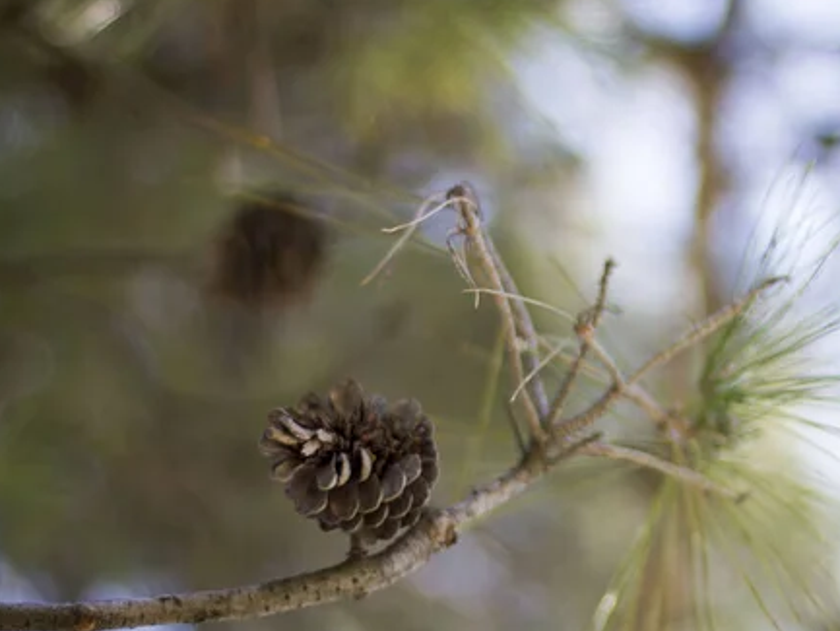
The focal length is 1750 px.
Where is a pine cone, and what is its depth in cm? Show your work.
Pixel: (354, 461)
Opposite edges: (268, 424), (429, 494)
Span in the image = √((429 − 268)² + (494 − 424)²) = 176 px
Physical span ≈ 5.4 cm
Distance from the camera = focal length × physical span ÷ span in the image = 1750 × 5.4 ÷ 176 = 53.7 cm
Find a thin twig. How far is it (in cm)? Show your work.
Pixel: (505, 309)
Opposite edges: (462, 185), (542, 437)
Span in the image = √((542 − 462)² + (437 − 185)²) = 264 px
Physical span ≈ 8.8 cm
Distance from the camera = focal length × physical span ÷ span in the image = 1750 × 8.8 ÷ 264 = 58.3 cm
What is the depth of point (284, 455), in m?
0.54
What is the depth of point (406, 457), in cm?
54.3
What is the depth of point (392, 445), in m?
0.55
